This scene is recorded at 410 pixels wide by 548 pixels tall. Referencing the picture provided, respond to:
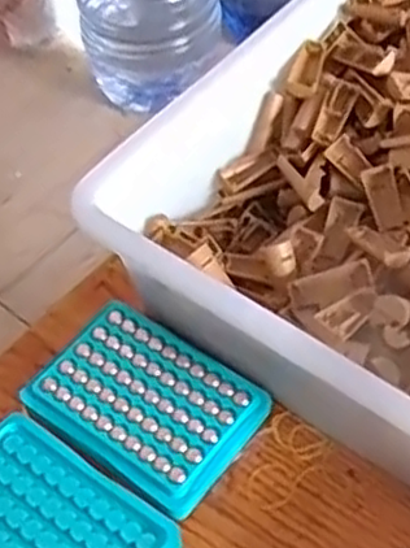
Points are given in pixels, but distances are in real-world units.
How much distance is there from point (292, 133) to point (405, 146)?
78 mm

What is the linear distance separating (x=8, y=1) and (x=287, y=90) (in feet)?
3.769

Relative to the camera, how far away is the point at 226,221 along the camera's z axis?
0.576 metres

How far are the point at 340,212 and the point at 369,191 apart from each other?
2.4 cm

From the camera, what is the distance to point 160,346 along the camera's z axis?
0.530m

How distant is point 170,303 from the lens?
53.1cm

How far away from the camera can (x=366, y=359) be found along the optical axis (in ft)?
1.487

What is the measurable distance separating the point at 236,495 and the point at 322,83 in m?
0.288

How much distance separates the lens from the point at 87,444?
0.492 meters

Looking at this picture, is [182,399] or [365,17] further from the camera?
[365,17]

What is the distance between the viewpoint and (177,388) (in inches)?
20.11

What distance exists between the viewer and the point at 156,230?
540 millimetres

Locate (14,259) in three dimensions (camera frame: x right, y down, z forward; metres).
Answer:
(-0.323, -0.025, 1.418)

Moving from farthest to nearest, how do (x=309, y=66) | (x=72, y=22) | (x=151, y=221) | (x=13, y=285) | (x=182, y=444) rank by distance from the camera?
(x=72, y=22)
(x=13, y=285)
(x=309, y=66)
(x=151, y=221)
(x=182, y=444)

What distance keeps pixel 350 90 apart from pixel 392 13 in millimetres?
87

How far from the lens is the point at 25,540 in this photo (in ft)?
1.478

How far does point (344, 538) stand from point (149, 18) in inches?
47.58

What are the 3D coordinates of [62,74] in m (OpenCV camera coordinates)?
(-0.268, -0.376, 1.596)

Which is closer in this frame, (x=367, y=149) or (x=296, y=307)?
(x=296, y=307)

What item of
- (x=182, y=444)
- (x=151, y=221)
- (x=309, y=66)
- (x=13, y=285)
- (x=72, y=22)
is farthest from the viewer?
(x=72, y=22)

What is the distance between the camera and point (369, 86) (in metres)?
0.580

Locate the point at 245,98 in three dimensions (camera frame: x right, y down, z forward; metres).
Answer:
(0.028, -0.121, 0.577)

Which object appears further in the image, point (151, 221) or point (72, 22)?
point (72, 22)
